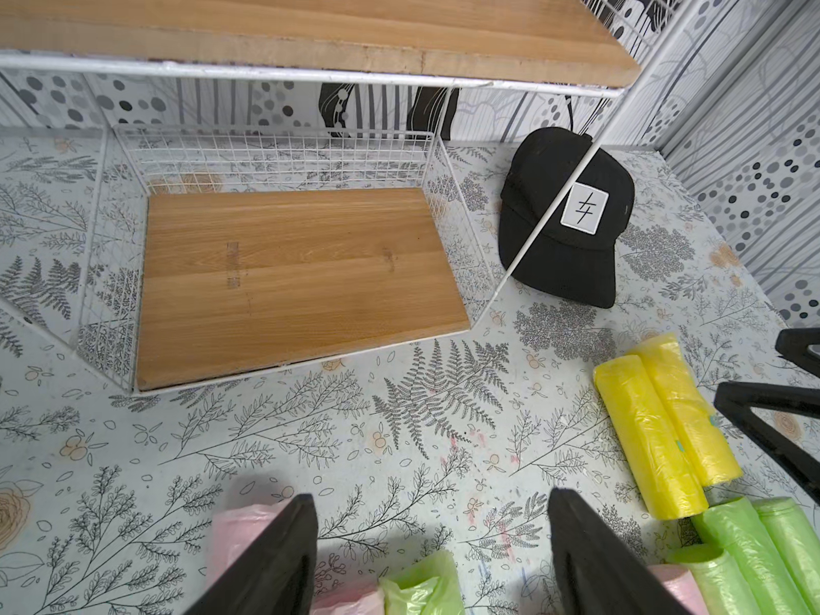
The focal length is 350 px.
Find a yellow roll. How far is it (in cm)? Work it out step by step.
Pixel: (668, 483)
Edges: (624, 450), (673, 428)
Size in the image = sqrt((673 - 624)**2 + (450 - 428)**2) = 54 px
True size ~ 4.8 cm
Depth = focal length * true size / size in the image = 350 * 4.8 / 54 = 31.1 cm
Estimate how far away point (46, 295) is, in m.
0.289
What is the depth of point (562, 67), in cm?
15.4
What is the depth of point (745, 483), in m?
0.374
